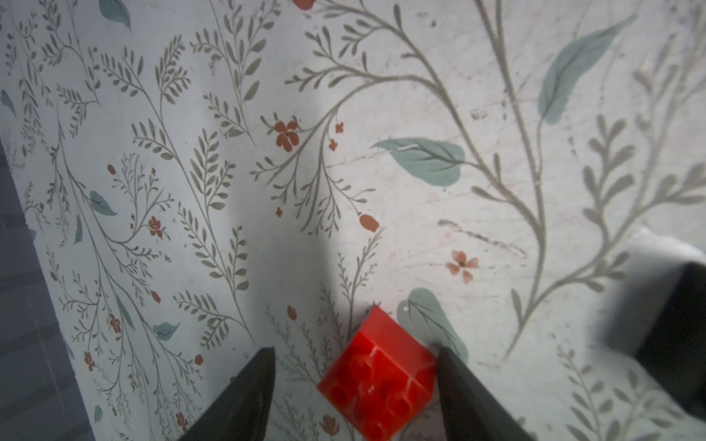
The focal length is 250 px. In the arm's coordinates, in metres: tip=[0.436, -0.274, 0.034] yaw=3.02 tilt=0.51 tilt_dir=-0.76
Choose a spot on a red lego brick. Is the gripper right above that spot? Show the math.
Red lego brick: at (378, 385)
Where the gripper would land: (352, 359)
Gap right in the picture: about 0.013 m
Gap up in the picture: about -0.004 m
Picture right, in the arm's axes = (cos(yaw), sin(yaw)) = (cos(3.02), sin(3.02)) = (-0.993, 0.121)
Picture up, in the arm's axes = (-sin(yaw), cos(yaw)) = (-0.121, -0.993)
Move = gap right * picture right + gap up * picture up = 0.013 * (-0.993, 0.121) + (-0.004) * (-0.121, -0.993) = (-0.012, 0.006) m
New position = tip + move = (0.436, -0.274) + (-0.012, 0.006) = (0.424, -0.268) m
Distance to move = sqrt((-0.012)^2 + 0.006^2) = 0.013 m
Lined up (within 0.02 m)? 0.013 < 0.02, so yes
